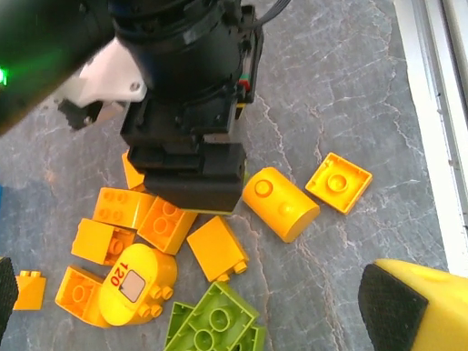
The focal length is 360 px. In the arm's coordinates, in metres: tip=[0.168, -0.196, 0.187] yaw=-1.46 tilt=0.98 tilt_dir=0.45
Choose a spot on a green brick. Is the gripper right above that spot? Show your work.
Green brick: pixel (215, 324)
Spot straight below the gripper: (312, 297)
Gap right in the image ≈ -0.053 m
Gap up in the image ≈ -0.015 m
Image right, in the arm's axes = (cos(yaw), sin(yaw)) = (cos(-1.46), sin(-1.46)) = (0.111, -0.994)
Image up, in the arm's axes = (-sin(yaw), cos(yaw)) = (0.994, 0.111)
Move = gap right × image right + gap up × image up = -0.053 × (0.111, -0.994) + (-0.015) × (0.994, 0.111) = (-0.021, 0.051) m
Goal = tip + move = (0.168, -0.196) + (-0.021, 0.051) = (0.147, -0.145) m
Distance to move = √((-0.021)² + 0.051²) = 0.055 m
Lined up (within 0.02 m)? 0.055 ≥ 0.02, so no
